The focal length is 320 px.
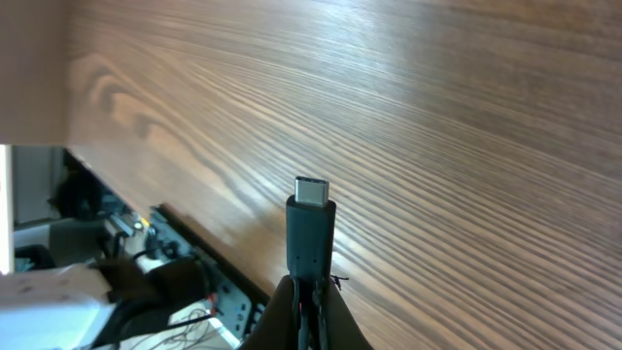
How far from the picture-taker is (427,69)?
0.26 meters

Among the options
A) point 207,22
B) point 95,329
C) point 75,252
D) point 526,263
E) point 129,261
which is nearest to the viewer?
point 526,263

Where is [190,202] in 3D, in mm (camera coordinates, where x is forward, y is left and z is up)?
(469, 176, -42)

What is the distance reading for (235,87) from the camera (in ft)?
1.26

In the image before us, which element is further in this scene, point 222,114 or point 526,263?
point 222,114

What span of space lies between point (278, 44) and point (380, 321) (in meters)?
0.31

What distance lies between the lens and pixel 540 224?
0.738ft

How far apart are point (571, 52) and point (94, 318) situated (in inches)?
16.87

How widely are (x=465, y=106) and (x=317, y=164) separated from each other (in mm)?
148

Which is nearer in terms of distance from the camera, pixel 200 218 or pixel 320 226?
pixel 320 226

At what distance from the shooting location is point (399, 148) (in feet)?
0.91

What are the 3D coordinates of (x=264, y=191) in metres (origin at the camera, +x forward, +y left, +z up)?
(0.378, 0.051, -0.020)

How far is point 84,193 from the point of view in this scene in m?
1.99

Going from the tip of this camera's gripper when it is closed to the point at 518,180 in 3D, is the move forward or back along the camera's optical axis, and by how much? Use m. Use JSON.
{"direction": "forward", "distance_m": 0.135}

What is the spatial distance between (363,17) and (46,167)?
2.49 meters

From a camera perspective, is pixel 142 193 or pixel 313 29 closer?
pixel 313 29

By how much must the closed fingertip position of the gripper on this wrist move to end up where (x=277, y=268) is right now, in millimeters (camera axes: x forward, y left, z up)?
(287, 37, -80)

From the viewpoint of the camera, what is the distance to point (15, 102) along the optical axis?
0.63m

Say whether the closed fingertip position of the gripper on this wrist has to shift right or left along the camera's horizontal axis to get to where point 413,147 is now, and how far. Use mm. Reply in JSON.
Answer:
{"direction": "right", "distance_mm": 91}

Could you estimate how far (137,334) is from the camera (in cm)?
32.0

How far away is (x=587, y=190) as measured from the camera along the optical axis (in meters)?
0.21

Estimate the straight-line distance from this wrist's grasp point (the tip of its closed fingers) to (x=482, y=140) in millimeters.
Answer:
207

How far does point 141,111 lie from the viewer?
51.7 centimetres

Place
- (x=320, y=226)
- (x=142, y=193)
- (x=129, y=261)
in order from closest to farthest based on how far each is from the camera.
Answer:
(x=320, y=226) → (x=129, y=261) → (x=142, y=193)

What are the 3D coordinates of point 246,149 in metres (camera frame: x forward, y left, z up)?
(0.387, 0.075, 0.031)

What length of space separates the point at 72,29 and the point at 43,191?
6.477 ft
